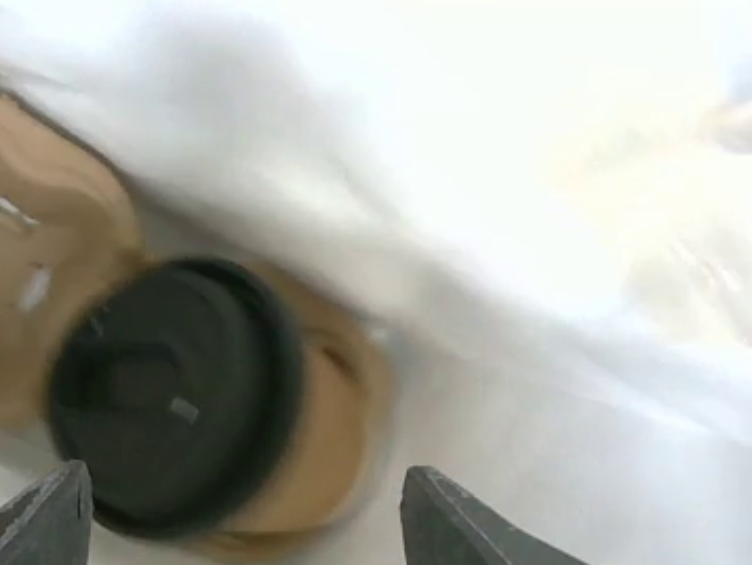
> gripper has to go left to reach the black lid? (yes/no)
yes
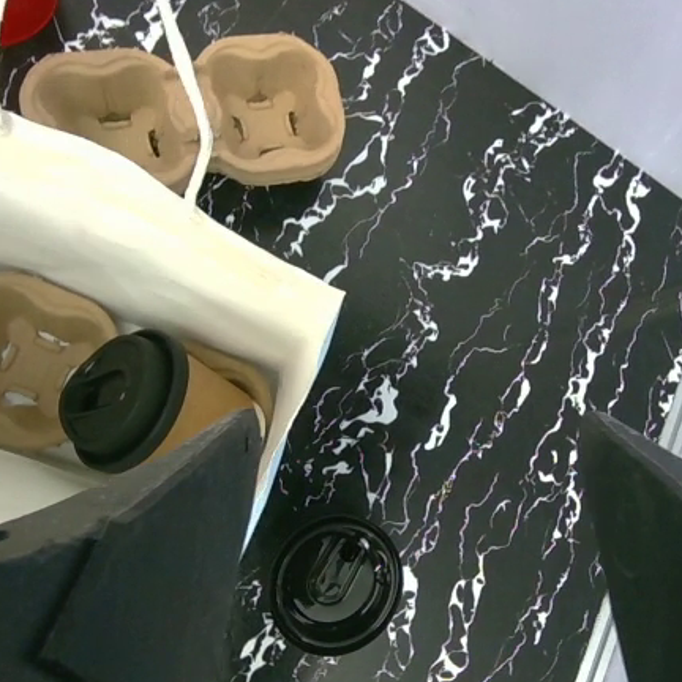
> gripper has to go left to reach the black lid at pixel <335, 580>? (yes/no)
yes
